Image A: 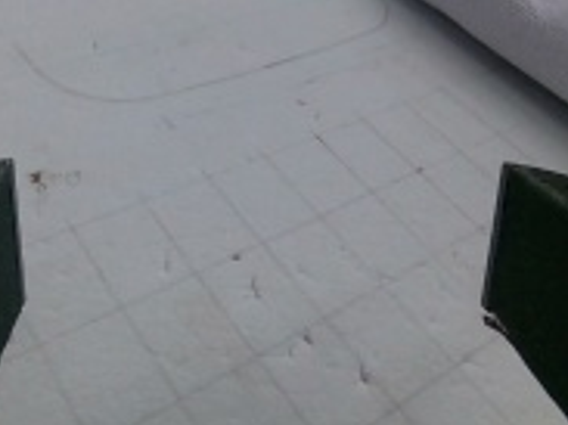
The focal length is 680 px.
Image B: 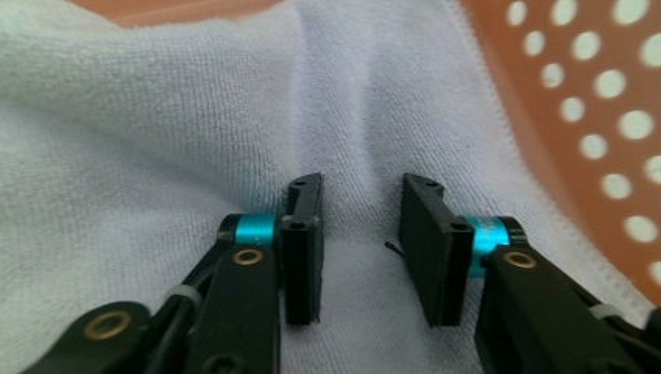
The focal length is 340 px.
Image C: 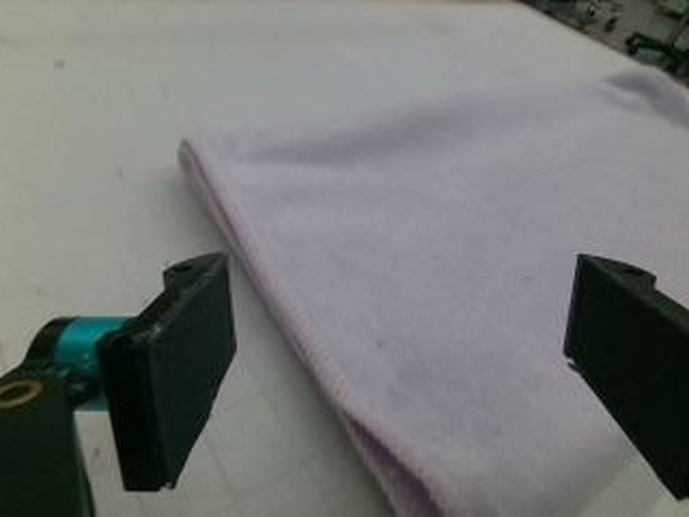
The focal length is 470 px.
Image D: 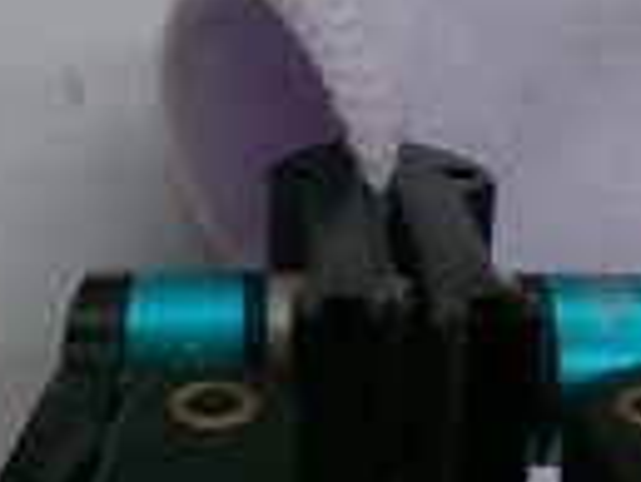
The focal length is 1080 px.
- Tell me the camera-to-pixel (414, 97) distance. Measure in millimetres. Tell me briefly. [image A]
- The distance between the lens and pixel (414, 97) is 227 millimeters.
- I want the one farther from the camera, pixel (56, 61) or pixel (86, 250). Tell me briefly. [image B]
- Of pixel (56, 61) and pixel (86, 250), the one sitting further away is pixel (86, 250).
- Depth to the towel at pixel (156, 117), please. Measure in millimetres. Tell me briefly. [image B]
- The towel at pixel (156, 117) has a depth from the camera of 96 millimeters.
